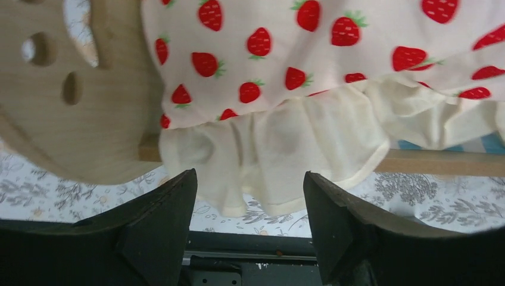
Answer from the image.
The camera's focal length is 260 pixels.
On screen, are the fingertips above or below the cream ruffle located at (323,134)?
Below
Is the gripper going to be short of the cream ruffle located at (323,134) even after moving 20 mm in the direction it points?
Yes
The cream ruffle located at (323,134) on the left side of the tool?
No
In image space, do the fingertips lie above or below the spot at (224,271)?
Above
